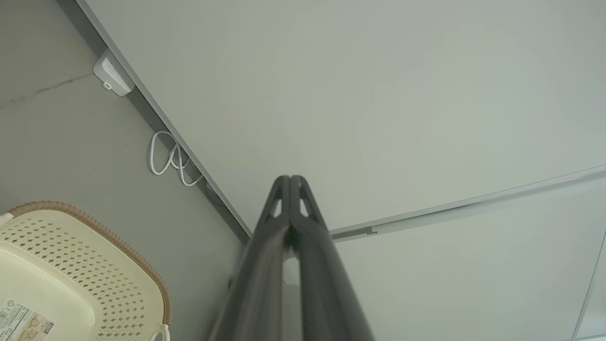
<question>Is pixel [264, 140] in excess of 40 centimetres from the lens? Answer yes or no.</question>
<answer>yes</answer>
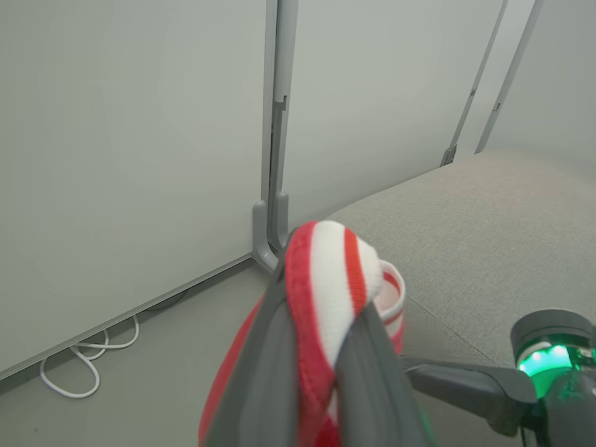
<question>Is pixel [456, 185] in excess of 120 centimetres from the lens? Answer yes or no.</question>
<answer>no</answer>
